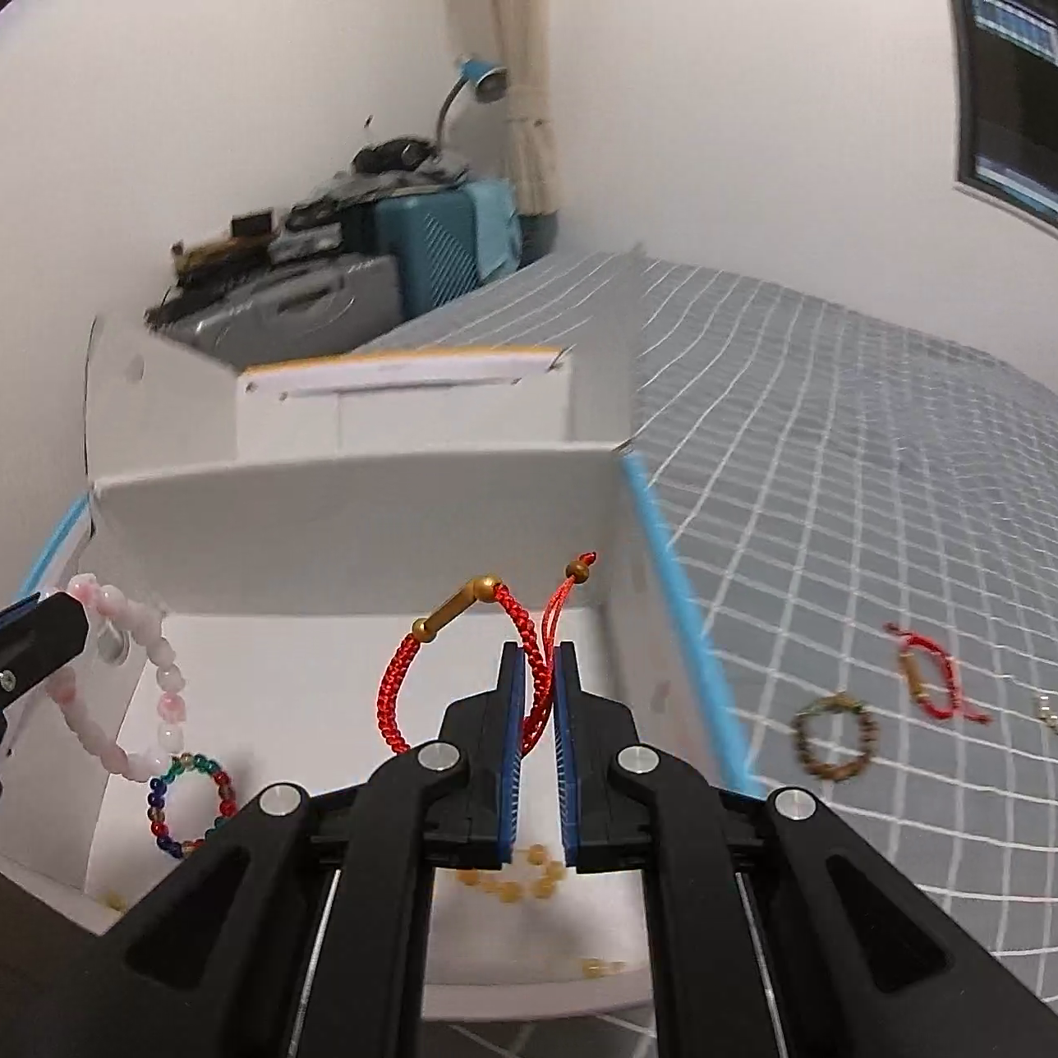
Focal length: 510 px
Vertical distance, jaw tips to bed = 0.14 m
